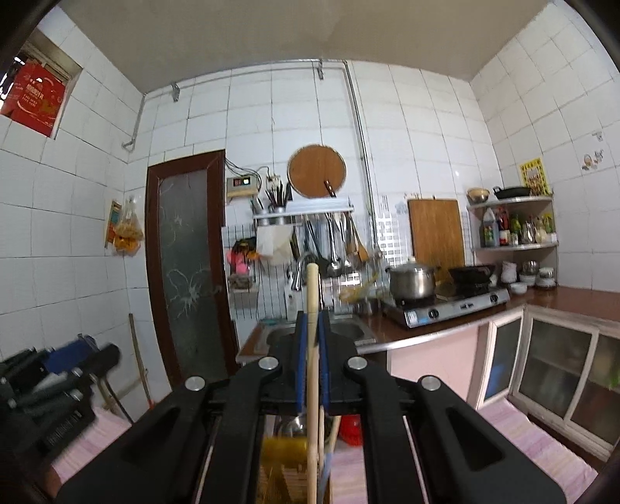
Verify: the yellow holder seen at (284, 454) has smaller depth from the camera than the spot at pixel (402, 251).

yep

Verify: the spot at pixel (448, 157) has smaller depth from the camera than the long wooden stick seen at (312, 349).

nope

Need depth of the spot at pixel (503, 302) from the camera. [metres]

1.024 metres

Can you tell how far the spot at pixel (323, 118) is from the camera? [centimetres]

148.0 centimetres

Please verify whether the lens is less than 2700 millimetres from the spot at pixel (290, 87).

yep

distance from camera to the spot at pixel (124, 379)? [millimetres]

1139 millimetres

